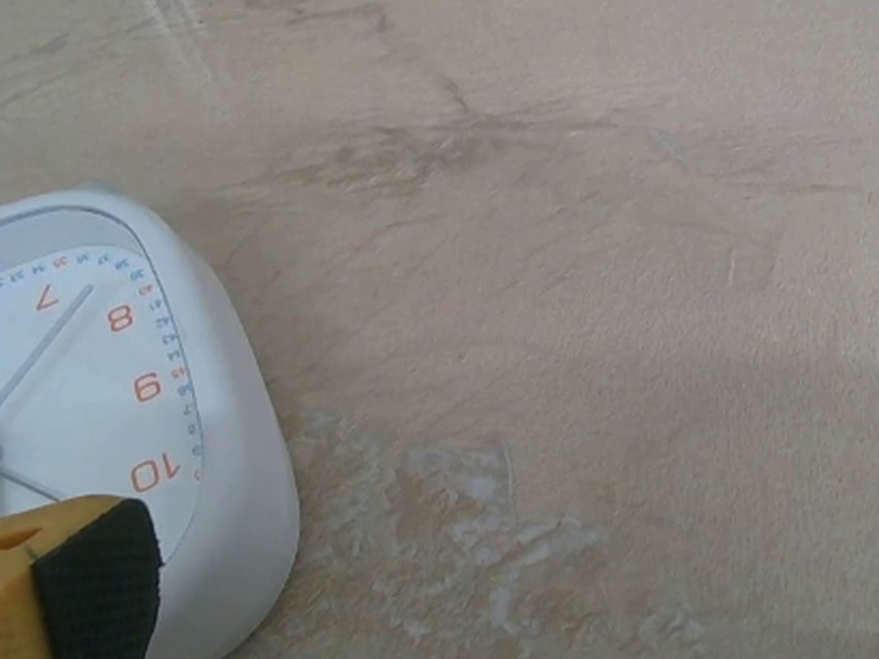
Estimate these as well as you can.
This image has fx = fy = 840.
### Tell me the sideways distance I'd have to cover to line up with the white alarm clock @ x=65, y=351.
left 0.087 m

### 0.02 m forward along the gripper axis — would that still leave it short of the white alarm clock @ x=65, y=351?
yes

